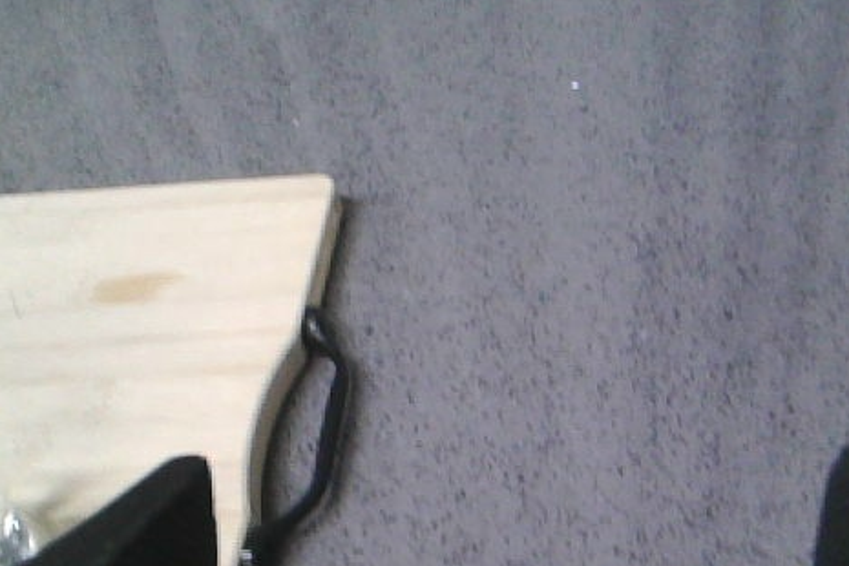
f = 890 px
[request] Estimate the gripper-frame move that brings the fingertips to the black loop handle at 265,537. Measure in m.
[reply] Left: 0.085 m; down: 0.113 m; forward: 0.145 m
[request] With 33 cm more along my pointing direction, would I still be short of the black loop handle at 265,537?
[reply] No
